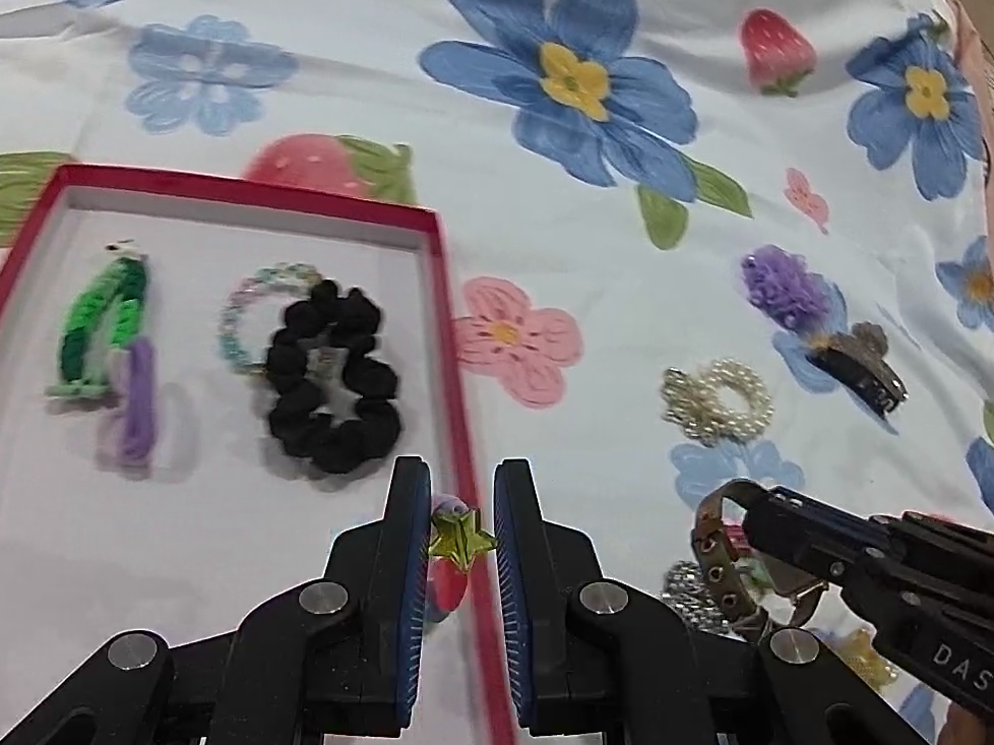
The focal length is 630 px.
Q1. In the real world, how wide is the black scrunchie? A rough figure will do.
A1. Roughly 5 cm

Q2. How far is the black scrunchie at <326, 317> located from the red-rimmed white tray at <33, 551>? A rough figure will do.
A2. Roughly 16 cm

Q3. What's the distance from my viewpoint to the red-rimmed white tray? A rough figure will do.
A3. Roughly 18 cm

